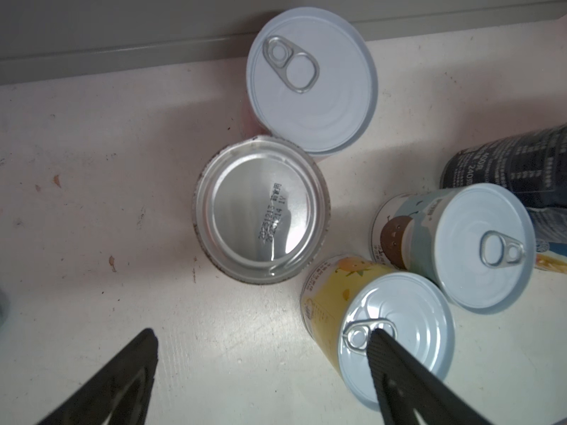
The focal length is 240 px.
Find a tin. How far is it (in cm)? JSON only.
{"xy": [262, 195], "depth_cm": 11.1}
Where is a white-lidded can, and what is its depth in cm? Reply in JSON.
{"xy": [458, 236], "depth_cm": 14.3}
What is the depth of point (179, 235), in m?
0.174
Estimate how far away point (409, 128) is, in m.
0.206
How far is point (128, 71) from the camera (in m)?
0.169
